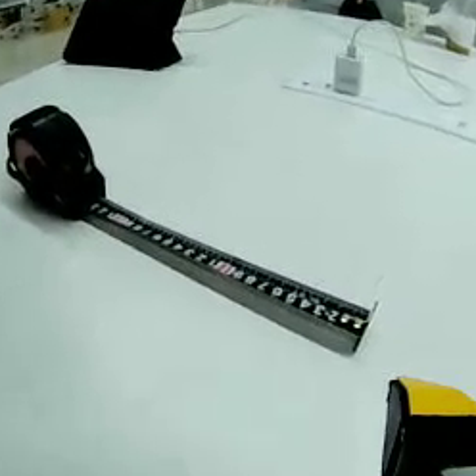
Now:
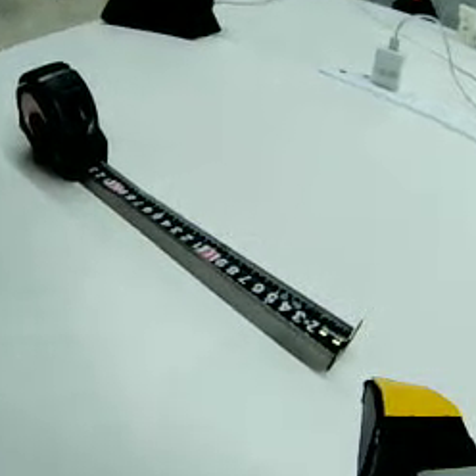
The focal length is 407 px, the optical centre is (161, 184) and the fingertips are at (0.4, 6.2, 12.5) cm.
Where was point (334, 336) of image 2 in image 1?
[355, 321]
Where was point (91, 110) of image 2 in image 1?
[86, 149]
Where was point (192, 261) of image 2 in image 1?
[210, 278]
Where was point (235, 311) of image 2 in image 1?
[258, 316]
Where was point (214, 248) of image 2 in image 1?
[228, 263]
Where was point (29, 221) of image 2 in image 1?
[35, 263]
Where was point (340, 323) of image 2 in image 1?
[357, 308]
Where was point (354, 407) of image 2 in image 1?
[379, 406]
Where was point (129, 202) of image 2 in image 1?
[137, 232]
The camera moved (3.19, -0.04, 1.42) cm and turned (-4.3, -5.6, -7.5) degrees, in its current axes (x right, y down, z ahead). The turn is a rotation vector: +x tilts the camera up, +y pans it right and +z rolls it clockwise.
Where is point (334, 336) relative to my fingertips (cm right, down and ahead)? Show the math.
In image 1: (355, 321)
Lens distortion: too large to triangulate
Depth ~ 19.2 cm
Right of the camera ~ 9.2 cm
Down from the camera ~ 8.1 cm
Offset = (right, down, depth) - fingertips = (9.2, 8.1, 19.2) - (0.4, 6.2, 12.5) = (8.8, 1.9, 6.7) cm
If I closed now, would that point be between the fingertips? no
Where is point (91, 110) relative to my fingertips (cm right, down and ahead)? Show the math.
In image 1: (86, 149)
Lens distortion: small
Without the rotation = (86, 149) rotated by (4.3, 5.6, 7.5) degrees = (133, 112)
Disparity in x = 133 - 91 = 42 px
Pixels from centre = 133 - 161 = -28 px
Depth = (focal length * move right - pixels from centre * move ahead) / disparity = (407 * 3.19 - (-28) * 1.42) / 42 = (1298.33 - (-39.76)) / 42 = 1338.09 / 42 = 31.9 cm
Right of the camera ~ -5.7 cm
Down from the camera ~ -6.0 cm
Offset = (right, down, depth) - fingertips = (-5.7, -6.0, 31.9) - (0.4, 6.2, 12.5) = (-6.1, -12.2, 19.4) cm
If I closed now, would that point be between the fingertips? no
